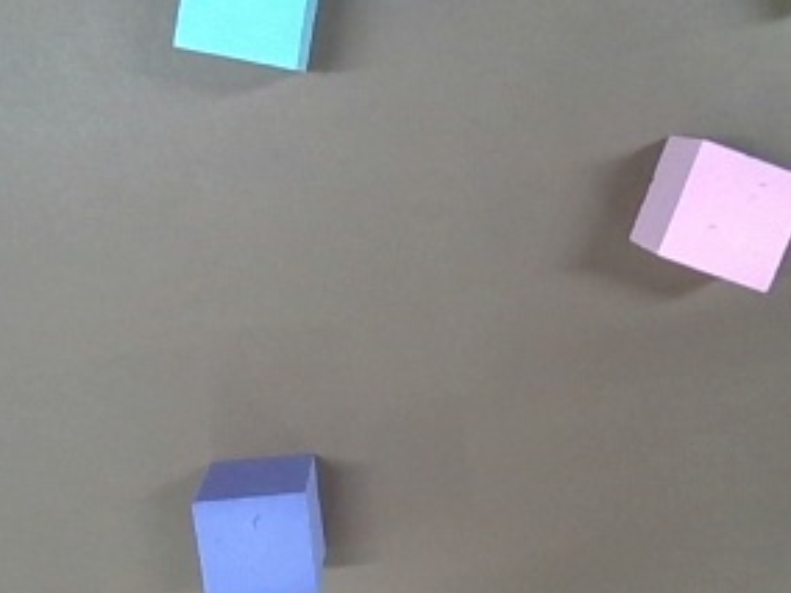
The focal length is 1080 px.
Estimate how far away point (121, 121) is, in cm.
58.1
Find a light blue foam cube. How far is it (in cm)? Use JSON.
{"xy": [257, 510], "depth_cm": 56.4}
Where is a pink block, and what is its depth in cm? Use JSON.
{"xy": [719, 212], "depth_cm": 52.6}
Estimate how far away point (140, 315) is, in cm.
60.3
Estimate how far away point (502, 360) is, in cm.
60.8
